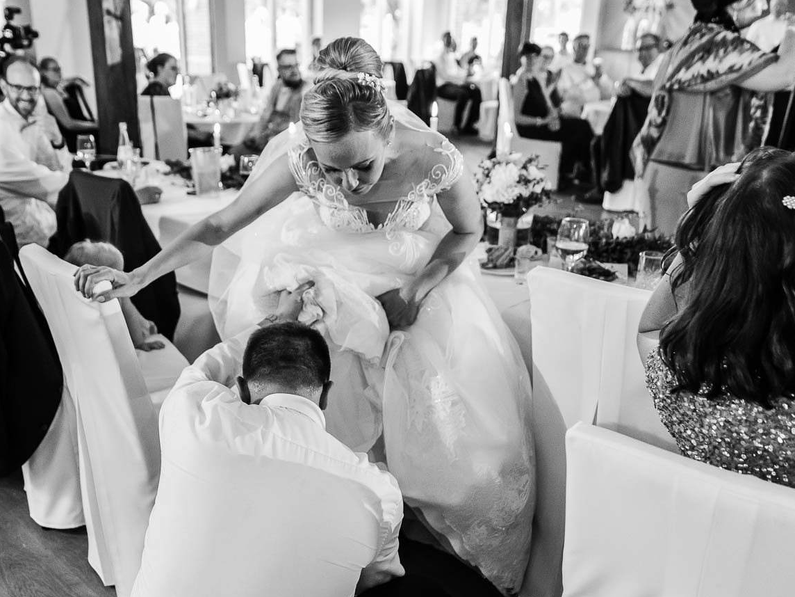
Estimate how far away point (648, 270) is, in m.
1.865
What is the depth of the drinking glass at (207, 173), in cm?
339.6
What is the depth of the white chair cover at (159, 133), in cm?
435.2
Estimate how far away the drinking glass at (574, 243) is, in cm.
213.9
